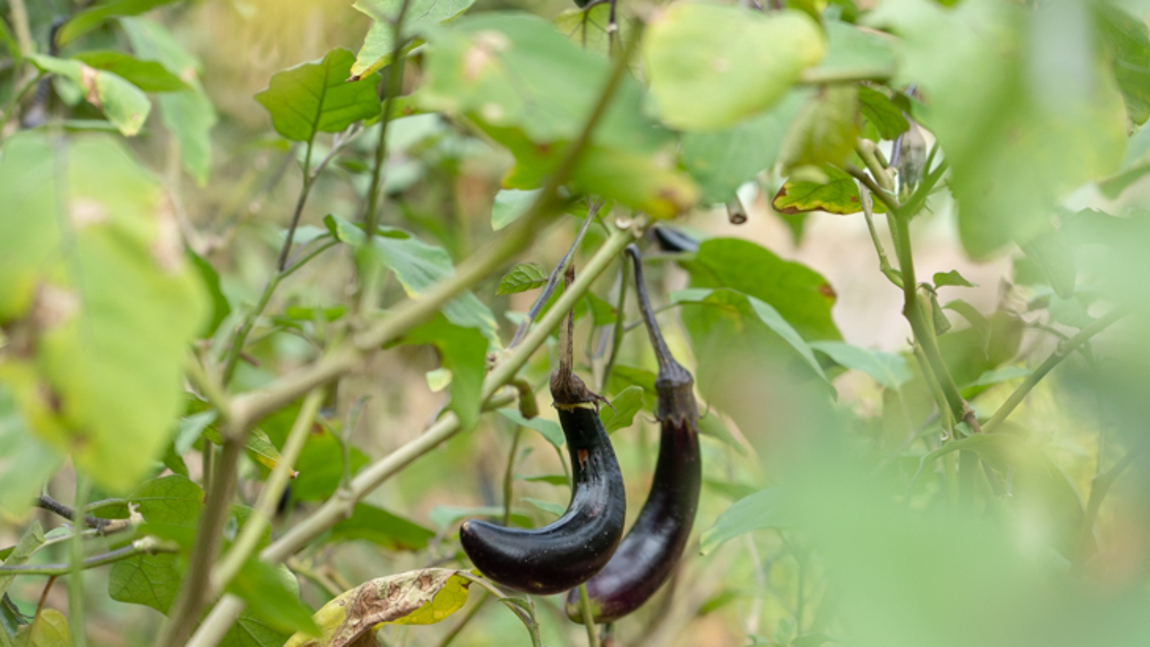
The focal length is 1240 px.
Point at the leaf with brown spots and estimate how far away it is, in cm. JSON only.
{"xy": [362, 627], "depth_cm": 63.5}
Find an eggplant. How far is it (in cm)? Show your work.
Location: (663, 496)
Opposite edges: (628, 613), (634, 246)
Apparent size = √((634 − 628)² + (613 − 246)²) = 367 px
True size ≈ 21.2 cm
Depth = focal length × true size ÷ apparent size = 1240 × 21.2 ÷ 367 = 71.6 cm
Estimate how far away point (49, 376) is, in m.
0.380
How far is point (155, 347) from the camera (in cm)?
37.9
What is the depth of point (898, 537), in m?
0.338
